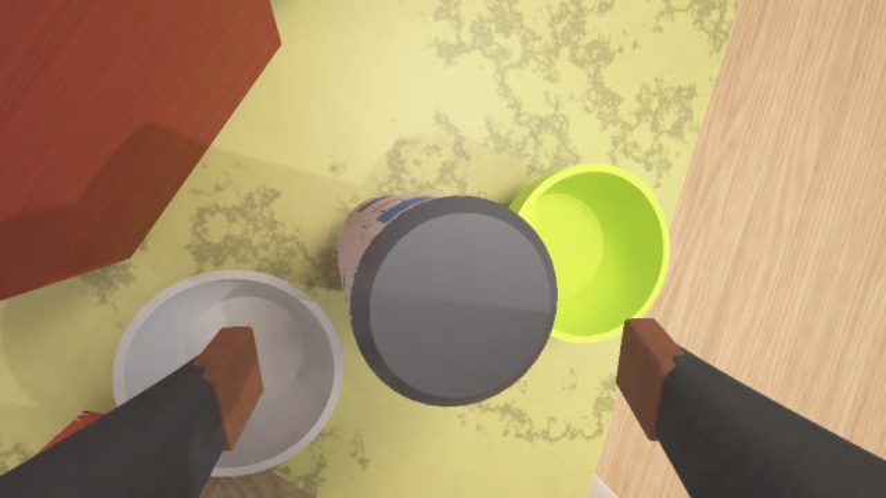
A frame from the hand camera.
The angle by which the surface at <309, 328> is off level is 61 degrees.
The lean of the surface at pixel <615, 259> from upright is 29 degrees.
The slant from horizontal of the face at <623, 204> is 77 degrees.
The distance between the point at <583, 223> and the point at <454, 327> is 167 millimeters.
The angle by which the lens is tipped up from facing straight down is 15 degrees.
